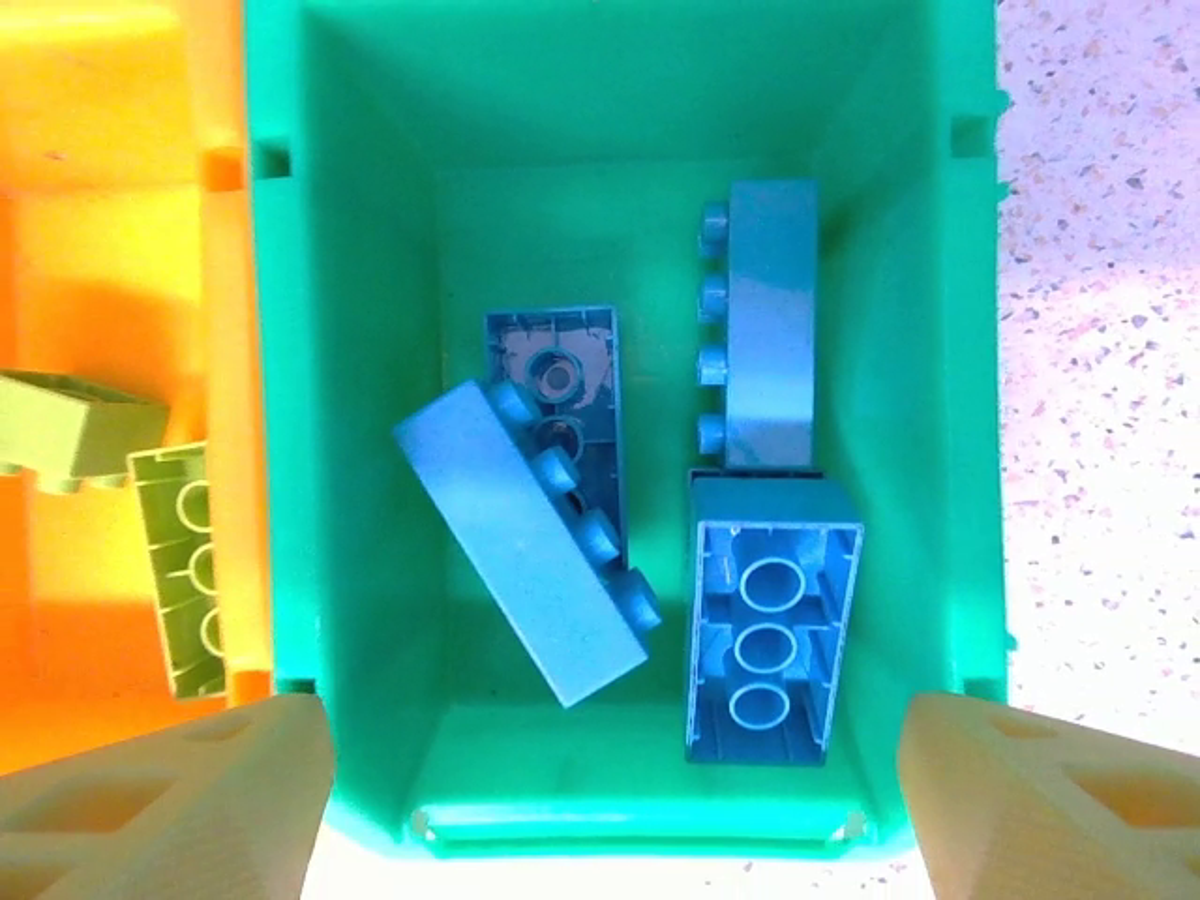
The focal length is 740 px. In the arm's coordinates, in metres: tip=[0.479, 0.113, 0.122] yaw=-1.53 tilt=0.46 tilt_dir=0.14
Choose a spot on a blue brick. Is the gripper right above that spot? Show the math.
Blue brick: at (582, 610)
Going straight down, the gripper lands at: (624, 638)
Error right in the image ≈ -0.008 m
Error up in the image ≈ 0.005 m
Image right, in the arm's axes = (cos(yaw), sin(yaw)) = (cos(-1.53), sin(-1.53)) = (0.041, -0.999)
Image up, in the arm's axes = (-sin(yaw), cos(yaw)) = (0.999, 0.041)
Move = error right × image right + error up × image up = -0.008 × (0.041, -0.999) + 0.005 × (0.999, 0.041) = (0.005, 0.008) m
New position = tip + move = (0.479, 0.113) + (0.005, 0.008) = (0.484, 0.121) m
Length of the move = √(0.005² + 0.008²) = 0.009 m
Lined up (within 0.02 m)? 0.009 < 0.02, so yes
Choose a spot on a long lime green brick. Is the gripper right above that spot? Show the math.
Long lime green brick: at (169, 477)
Going straight down, the gripper lands at: (624, 638)
Error right in the image ≈ -0.115 m
Error up in the image ≈ 0.031 m
Image right, in the arm's axes = (cos(yaw), sin(yaw)) = (cos(-1.53), sin(-1.53)) = (0.041, -0.999)
Image up, in the arm's axes = (-sin(yaw), cos(yaw)) = (0.999, 0.041)
Move = error right × image right + error up × image up = -0.115 × (0.041, -0.999) + 0.031 × (0.999, 0.041) = (0.026, 0.116) m
New position = tip + move = (0.479, 0.113) + (0.026, 0.116) = (0.505, 0.229) m
Length of the move = √(0.026² + 0.116²) = 0.119 m
Lined up (within 0.02 m)? 0.119 ≥ 0.02, so no
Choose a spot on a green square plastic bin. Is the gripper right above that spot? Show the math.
Green square plastic bin: at (469, 158)
Going straight down, the gripper lands at: (624, 638)
Error right in the image ≈ -0.039 m
Error up in the image ≈ 0.109 m
Image right, in the arm's axes = (cos(yaw), sin(yaw)) = (cos(-1.53), sin(-1.53)) = (0.041, -0.999)
Image up, in the arm's axes = (-sin(yaw), cos(yaw)) = (0.999, 0.041)
Move = error right × image right + error up × image up = -0.039 × (0.041, -0.999) + 0.109 × (0.999, 0.041) = (0.107, 0.043) m
New position = tip + move = (0.479, 0.113) + (0.107, 0.043) = (0.586, 0.156) m
Length of the move = √(0.107² + 0.043²) = 0.115 m
Lined up (within 0.02 m)? 0.115 ≥ 0.02, so no
